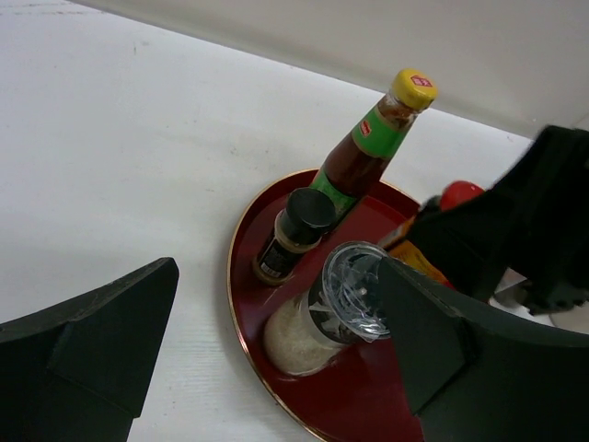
Input: In which direction and by how much should the end effector translate sideways to align with the small black-capped jar at column 293, row 232? Answer in a sentence.
Output: The lateral move that lines the hand up with the small black-capped jar at column 293, row 232 is 0.9 cm to the right.
Input: In this image, how far are the gripper's fingertips from the shaker at column 336, row 309? Answer in a sentence.
Output: From the fingertips, the distance to the shaker at column 336, row 309 comes to 6.9 cm.
Input: How far away from the viewer does the small black-capped jar at column 293, row 232 sit? Answer in a sentence.
Output: The z-distance from the camera to the small black-capped jar at column 293, row 232 is 27.3 cm.
